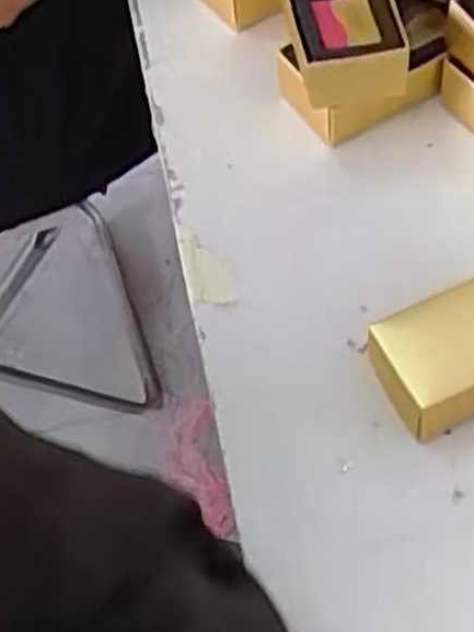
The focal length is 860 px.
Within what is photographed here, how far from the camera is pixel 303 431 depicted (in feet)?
1.386

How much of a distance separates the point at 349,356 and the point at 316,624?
0.478 ft

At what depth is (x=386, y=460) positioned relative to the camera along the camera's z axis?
412 mm

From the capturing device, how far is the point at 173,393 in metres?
1.412

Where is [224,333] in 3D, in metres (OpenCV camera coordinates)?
(-0.006, 0.011, 0.470)

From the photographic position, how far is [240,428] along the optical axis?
1.397 ft

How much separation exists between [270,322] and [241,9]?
0.221 m

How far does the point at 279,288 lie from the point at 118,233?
115.0 cm

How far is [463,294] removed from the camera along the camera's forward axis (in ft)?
1.377

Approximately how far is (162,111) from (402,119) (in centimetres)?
14.6

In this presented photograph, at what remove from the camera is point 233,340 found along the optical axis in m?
0.469

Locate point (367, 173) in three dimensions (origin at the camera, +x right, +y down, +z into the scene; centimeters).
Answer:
(7.8, -8.2, 52.4)

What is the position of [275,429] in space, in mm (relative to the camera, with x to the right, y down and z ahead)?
(19, 56, 424)

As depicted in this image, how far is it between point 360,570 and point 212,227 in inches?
8.76

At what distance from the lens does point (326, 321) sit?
0.469 m

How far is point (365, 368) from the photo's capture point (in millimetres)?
450

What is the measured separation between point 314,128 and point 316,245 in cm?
7.7

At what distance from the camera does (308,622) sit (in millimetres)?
367

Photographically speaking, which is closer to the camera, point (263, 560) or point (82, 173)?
point (263, 560)
